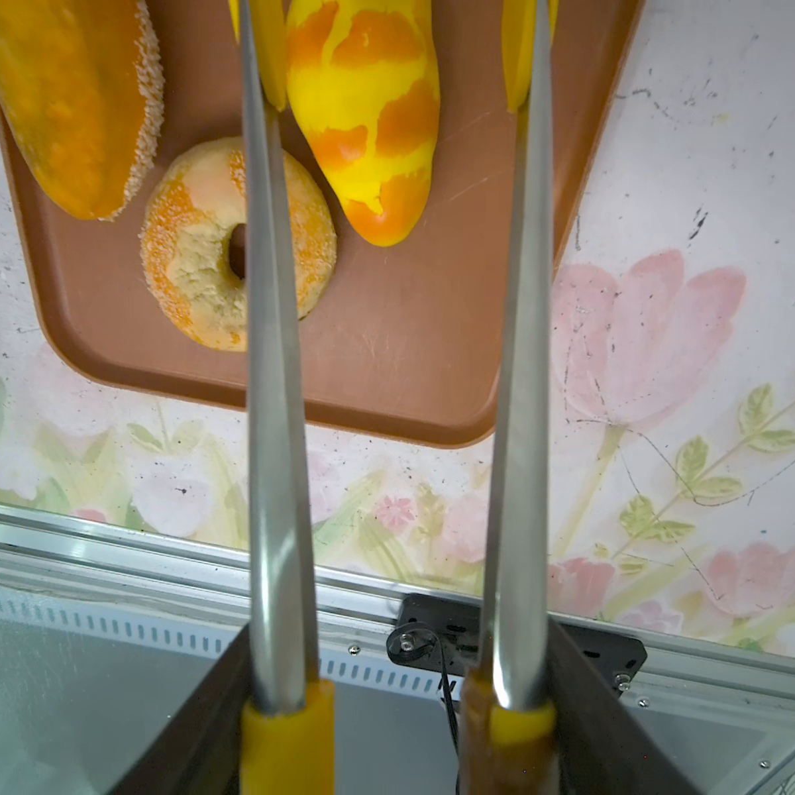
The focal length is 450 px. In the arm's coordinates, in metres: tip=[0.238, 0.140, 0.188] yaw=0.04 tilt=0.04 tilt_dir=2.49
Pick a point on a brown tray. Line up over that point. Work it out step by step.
Brown tray: pixel (401, 332)
Going straight down, the gripper lands at: (405, 344)
Offset right in the picture ≈ -0.002 m
Offset up in the picture ≈ 0.006 m
Picture right, in the arm's axes = (cos(yaw), sin(yaw)) = (cos(0.04), sin(0.04)) = (0.999, 0.040)
Picture up, in the arm's axes = (-sin(yaw), cos(yaw)) = (-0.040, 0.999)
Move = offset right × picture right + offset up × picture up = -0.002 × (0.999, 0.040) + 0.006 × (-0.040, 0.999) = (-0.002, 0.006) m
Target = tip + move = (0.238, 0.140) + (-0.002, 0.006) = (0.236, 0.146) m
Distance to move = √((-0.002)² + 0.006²) = 0.006 m
Lined up before moving (within 0.02 m)? 0.006 < 0.02, so yes
